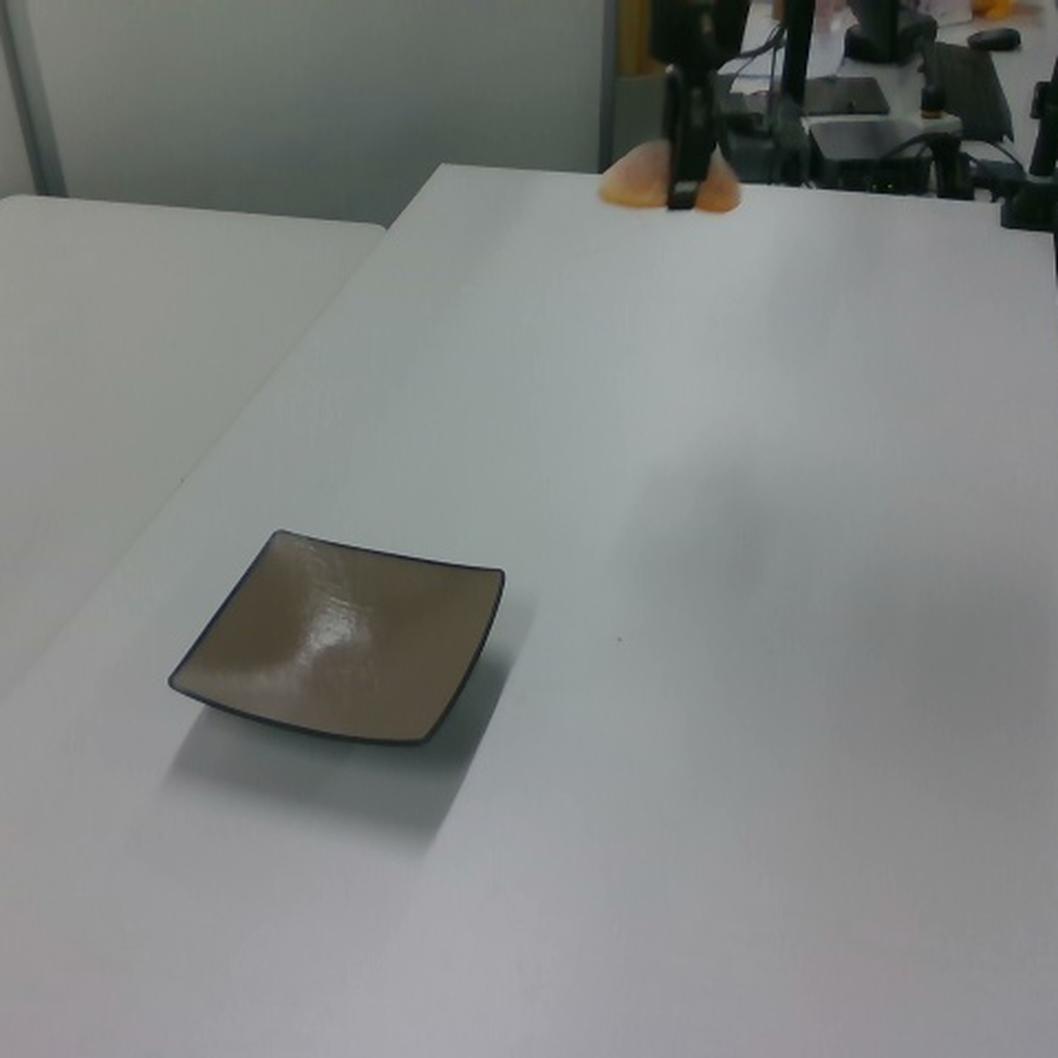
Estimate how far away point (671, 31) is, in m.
1.033
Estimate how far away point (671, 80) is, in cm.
109.4
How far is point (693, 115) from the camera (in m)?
1.045
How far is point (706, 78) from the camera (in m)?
1.046
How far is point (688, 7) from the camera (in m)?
1.032
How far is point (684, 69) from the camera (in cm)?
104.4
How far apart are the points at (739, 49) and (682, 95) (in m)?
0.055
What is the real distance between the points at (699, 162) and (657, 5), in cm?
12.6
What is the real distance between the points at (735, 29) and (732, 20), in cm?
0.8
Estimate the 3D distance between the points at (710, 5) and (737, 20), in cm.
2.4
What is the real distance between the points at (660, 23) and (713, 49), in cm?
4.6
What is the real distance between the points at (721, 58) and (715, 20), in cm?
3.1
